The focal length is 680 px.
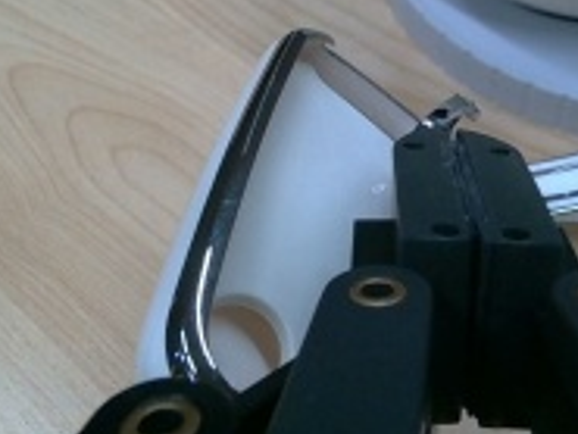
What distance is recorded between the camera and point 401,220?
8.5 cm

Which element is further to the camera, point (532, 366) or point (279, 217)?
point (279, 217)

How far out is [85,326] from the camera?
17.8 centimetres

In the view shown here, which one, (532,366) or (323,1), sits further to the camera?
(323,1)

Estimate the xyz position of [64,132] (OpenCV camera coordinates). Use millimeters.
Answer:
(-65, -25, 210)

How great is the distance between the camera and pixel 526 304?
0.079m

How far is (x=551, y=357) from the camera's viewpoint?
0.238 feet

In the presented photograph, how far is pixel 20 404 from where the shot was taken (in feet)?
0.564

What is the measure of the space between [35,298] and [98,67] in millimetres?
76

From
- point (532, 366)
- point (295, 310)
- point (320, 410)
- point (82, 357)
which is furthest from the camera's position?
point (82, 357)

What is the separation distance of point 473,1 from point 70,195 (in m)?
0.127

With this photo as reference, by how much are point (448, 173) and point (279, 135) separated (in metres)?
0.072

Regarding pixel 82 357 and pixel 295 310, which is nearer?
pixel 295 310

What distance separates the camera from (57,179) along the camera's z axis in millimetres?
202

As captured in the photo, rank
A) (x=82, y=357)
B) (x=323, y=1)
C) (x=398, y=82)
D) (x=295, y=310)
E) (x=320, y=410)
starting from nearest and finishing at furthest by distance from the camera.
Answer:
1. (x=320, y=410)
2. (x=295, y=310)
3. (x=82, y=357)
4. (x=398, y=82)
5. (x=323, y=1)

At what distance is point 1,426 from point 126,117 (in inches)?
3.46

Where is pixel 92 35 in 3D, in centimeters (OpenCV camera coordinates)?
(-6.3, -5.9, 22.8)

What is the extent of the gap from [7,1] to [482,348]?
0.715 feet

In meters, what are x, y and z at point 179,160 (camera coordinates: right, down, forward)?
(-0.030, -0.016, 0.198)

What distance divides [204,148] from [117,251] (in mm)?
37

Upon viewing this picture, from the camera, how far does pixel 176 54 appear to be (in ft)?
0.717

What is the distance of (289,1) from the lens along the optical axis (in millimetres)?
223

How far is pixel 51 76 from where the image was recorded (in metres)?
0.222
